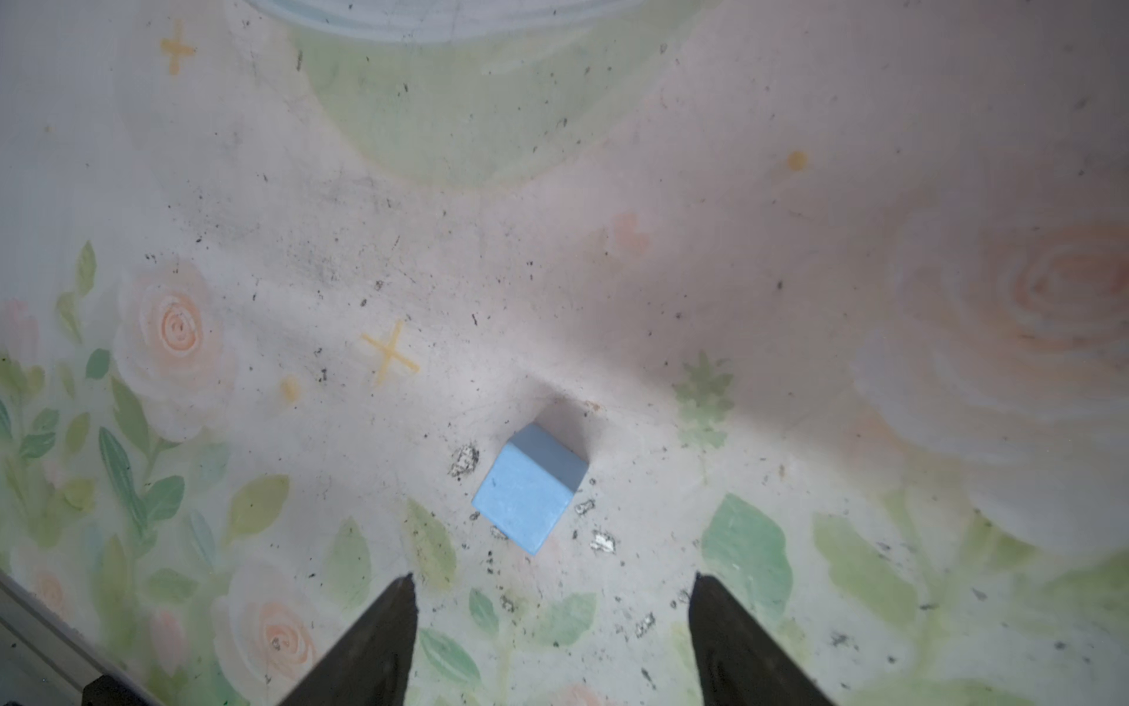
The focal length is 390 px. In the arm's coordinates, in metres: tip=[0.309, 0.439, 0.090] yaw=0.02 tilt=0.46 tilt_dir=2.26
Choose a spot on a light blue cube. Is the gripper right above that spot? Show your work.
Light blue cube: pixel (531, 483)
Spot straight below the gripper: (602, 481)
Error right in the image ≈ -0.021 m
Error up in the image ≈ 0.007 m
Image right, in the arm's axes = (cos(yaw), sin(yaw)) = (cos(0.02), sin(0.02)) = (1.000, 0.020)
Image up, in the arm's axes = (-sin(yaw), cos(yaw)) = (-0.020, 1.000)
Move = error right × image right + error up × image up = -0.021 × (1.000, 0.020) + 0.007 × (-0.020, 1.000) = (-0.021, 0.007) m
Target = tip + move = (0.309, 0.439) + (-0.021, 0.007) = (0.288, 0.446) m
Distance to move = √((-0.021)² + 0.007²) = 0.022 m
Lined up (within 0.02 m)? 0.022 ≥ 0.02, so no
